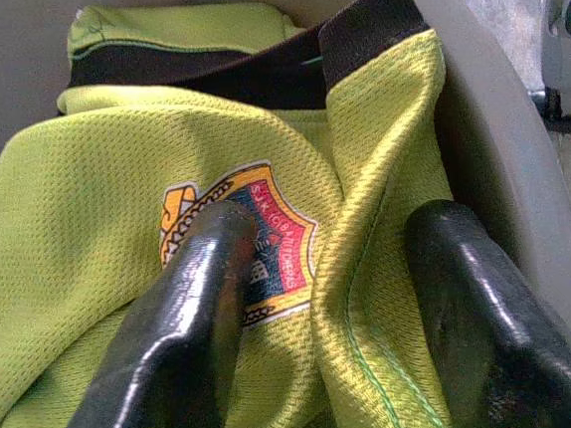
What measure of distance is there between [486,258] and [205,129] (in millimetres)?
73

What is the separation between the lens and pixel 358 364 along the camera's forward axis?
0.079 meters

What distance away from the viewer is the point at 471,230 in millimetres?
80

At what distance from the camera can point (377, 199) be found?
0.088m

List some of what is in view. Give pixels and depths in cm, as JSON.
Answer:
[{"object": "crest", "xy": [264, 234], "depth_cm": 10.6}]

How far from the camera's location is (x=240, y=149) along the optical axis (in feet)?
0.359

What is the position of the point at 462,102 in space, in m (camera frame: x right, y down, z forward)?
(0.045, -0.028, 0.099)

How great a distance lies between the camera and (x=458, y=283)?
2.75 inches

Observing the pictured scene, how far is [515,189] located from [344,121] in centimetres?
4.4

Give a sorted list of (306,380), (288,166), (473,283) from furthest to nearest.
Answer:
(288,166) → (306,380) → (473,283)

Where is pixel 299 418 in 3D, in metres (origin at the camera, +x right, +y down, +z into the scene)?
(0.003, 0.044, 0.087)

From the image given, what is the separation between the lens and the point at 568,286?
0.282ft

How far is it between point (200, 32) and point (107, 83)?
39mm

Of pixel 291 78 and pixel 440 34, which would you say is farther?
pixel 291 78

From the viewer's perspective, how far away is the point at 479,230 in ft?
0.266

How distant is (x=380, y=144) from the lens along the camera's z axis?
0.299ft

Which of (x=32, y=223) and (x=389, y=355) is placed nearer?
(x=389, y=355)

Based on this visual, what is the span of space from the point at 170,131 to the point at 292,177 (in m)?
0.034
